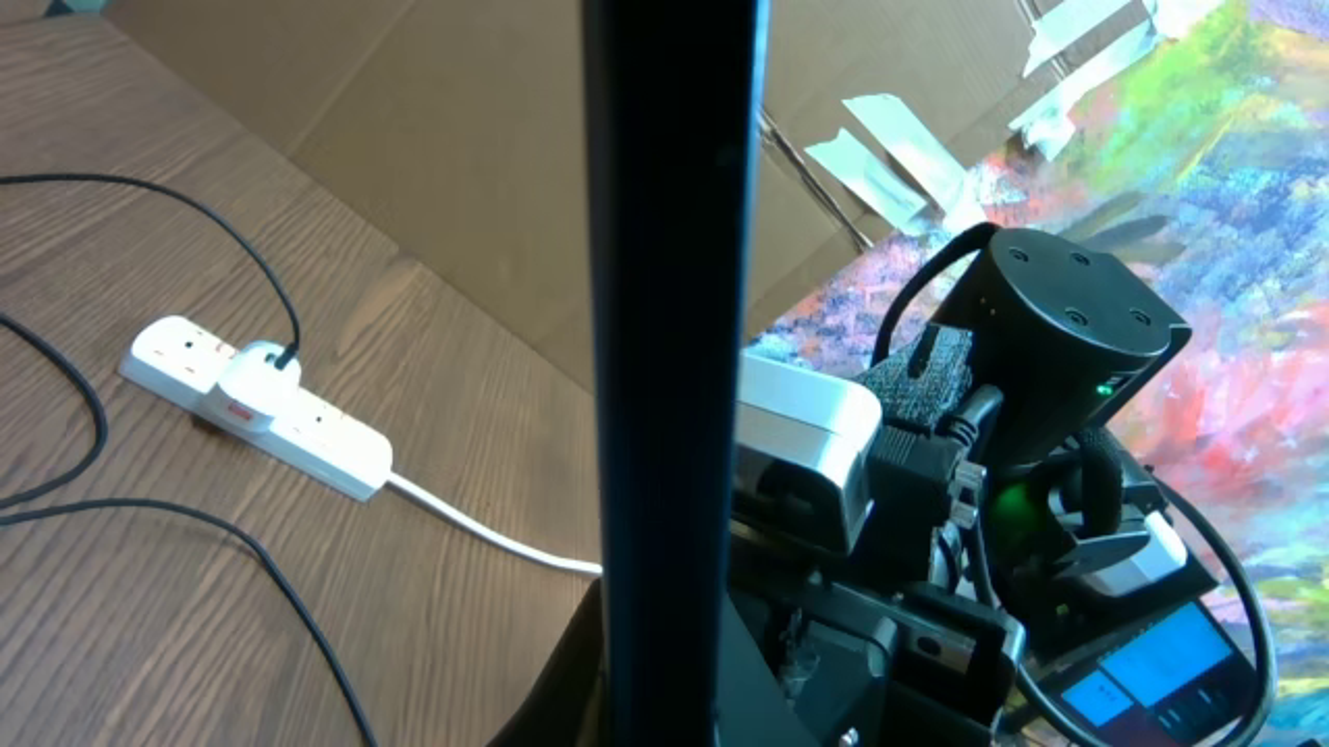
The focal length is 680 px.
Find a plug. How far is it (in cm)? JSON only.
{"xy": [252, 395], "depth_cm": 48.9}
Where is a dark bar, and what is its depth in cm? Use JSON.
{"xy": [675, 54], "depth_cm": 4.1}
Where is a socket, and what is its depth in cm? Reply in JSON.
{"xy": [177, 355], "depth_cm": 49.3}
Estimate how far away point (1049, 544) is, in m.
0.259
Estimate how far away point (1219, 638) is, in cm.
129.5
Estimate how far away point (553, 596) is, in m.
0.679
